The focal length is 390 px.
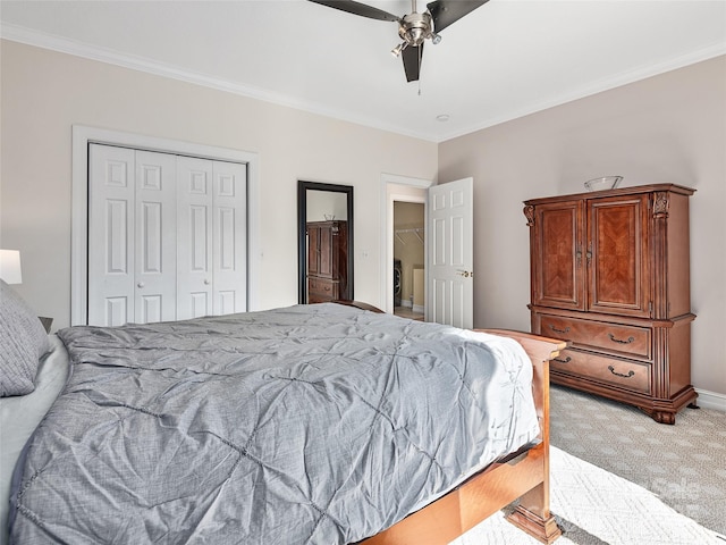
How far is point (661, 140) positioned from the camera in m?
3.21

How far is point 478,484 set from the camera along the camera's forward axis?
4.28ft

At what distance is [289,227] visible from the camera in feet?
12.9

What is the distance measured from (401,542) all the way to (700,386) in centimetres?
321

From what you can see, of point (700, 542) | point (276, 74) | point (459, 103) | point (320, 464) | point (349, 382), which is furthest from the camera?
point (459, 103)

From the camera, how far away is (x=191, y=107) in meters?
3.38

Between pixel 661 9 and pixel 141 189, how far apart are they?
3908 mm

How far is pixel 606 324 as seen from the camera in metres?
3.08

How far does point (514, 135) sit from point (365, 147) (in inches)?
64.3

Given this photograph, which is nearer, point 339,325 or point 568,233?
point 339,325

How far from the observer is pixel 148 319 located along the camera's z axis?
3207 millimetres

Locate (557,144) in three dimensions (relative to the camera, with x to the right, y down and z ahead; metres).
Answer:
(1.94, -1.27, 3.92)

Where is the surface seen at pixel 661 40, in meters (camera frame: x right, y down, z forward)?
(2.19, -1.70, 2.88)

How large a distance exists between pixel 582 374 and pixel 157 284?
3.58m

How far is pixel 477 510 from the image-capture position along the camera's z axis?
131 cm

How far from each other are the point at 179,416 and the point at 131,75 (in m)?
3.24

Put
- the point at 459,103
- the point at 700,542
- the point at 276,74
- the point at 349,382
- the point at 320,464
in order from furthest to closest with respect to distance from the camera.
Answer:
the point at 459,103 → the point at 276,74 → the point at 700,542 → the point at 349,382 → the point at 320,464

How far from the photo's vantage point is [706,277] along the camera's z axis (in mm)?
3012

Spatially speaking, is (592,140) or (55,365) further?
(592,140)

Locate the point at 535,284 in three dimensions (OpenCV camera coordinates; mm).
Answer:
(1576, 108, 3574)

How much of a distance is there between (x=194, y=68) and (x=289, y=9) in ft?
4.02

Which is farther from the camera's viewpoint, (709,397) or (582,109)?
(582,109)

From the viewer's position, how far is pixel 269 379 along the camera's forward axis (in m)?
1.08
